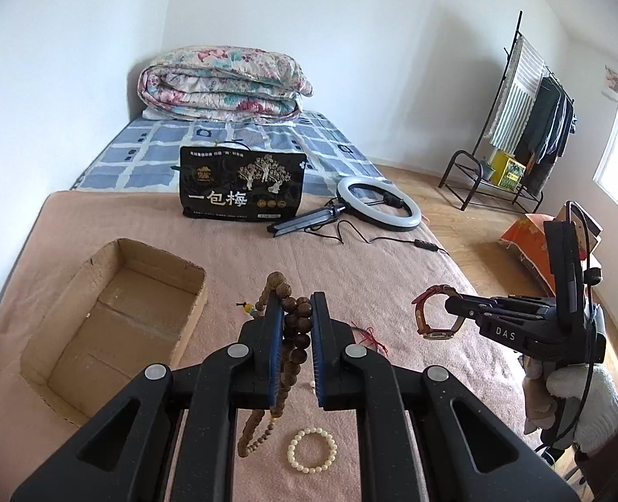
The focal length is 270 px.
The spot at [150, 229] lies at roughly 444 millimetres from the camera.
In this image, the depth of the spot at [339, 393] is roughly 67 millimetres.
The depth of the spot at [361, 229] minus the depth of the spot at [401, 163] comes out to -1390 millimetres.
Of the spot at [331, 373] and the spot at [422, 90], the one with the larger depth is the spot at [422, 90].
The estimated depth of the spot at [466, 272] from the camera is 1180 millimetres.
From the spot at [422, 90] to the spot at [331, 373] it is 2094 millimetres.
